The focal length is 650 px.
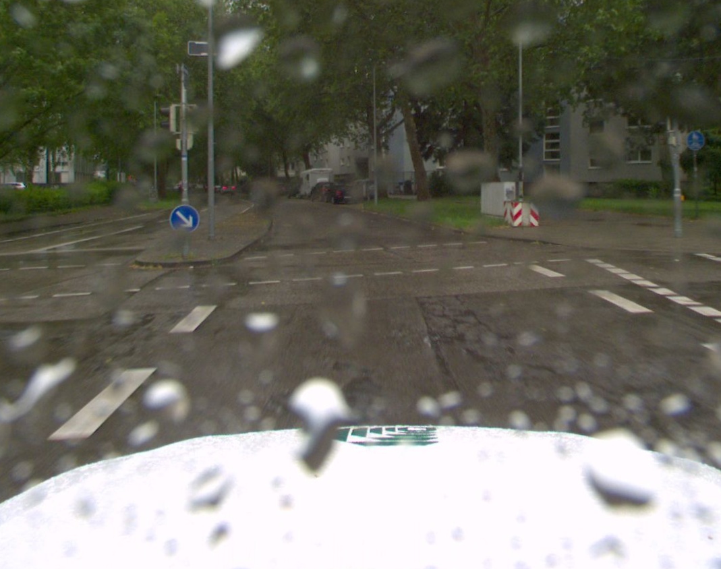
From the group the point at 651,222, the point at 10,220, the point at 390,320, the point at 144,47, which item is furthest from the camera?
the point at 10,220

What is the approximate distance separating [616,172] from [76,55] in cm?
4104

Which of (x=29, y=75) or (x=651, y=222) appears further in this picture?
(x=29, y=75)

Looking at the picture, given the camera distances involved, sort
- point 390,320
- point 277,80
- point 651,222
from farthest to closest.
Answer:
point 277,80
point 651,222
point 390,320

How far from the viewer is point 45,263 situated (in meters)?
12.8

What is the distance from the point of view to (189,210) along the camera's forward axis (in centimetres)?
1387

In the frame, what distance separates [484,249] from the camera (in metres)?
14.3

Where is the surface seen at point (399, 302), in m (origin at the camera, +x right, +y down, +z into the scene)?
(0.51, 0.18, 8.28)

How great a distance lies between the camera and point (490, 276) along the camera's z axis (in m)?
10.4

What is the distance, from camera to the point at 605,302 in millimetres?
7902

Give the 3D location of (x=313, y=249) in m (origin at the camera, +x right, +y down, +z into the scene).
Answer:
(-1.08, -0.90, 15.74)

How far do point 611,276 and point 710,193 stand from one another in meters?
42.9

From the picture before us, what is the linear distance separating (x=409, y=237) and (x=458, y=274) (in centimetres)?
691

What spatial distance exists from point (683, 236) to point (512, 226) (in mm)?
4676

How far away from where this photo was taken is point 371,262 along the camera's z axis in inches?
492

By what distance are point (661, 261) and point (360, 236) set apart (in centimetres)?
847

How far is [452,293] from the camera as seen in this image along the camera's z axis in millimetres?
8859

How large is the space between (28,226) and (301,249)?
1688 cm

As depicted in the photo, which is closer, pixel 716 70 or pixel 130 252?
pixel 130 252

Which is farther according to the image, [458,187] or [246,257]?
[458,187]

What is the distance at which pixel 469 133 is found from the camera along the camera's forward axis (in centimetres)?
4971

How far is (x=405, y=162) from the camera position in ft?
230

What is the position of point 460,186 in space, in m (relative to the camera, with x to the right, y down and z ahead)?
(7.54, -7.37, 48.23)
